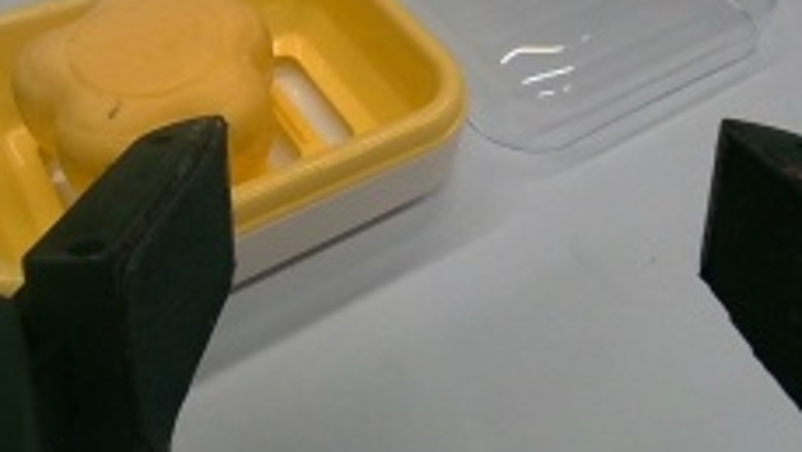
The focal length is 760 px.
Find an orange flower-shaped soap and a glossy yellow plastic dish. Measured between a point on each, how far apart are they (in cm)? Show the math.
Orange flower-shaped soap: at (155, 64), depth ≈ 18.2 cm
Glossy yellow plastic dish: at (365, 82), depth ≈ 23.1 cm
Offset across the image ≈ 4.8 cm
Depth offset = 23.1 − 18.2 = 4.9 cm
Total distance = √(offset across the image² + depth offset²) = √(4.8² + 4.9²) = 6.9 cm
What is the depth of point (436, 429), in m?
0.174
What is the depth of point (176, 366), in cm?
7.8
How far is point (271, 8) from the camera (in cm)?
24.4
